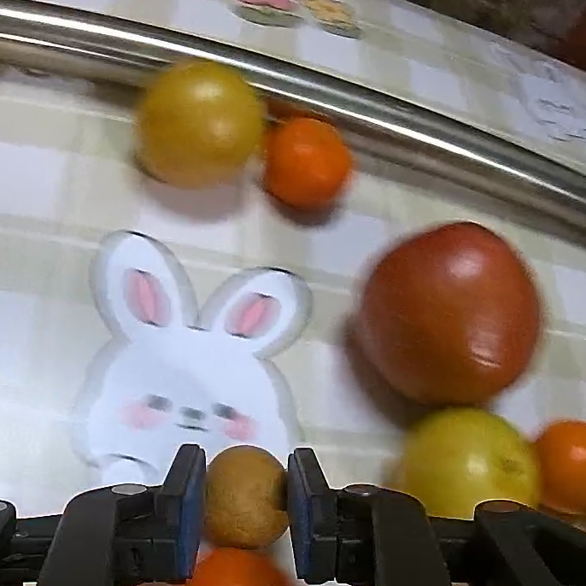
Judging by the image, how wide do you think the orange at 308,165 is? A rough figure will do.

3 cm

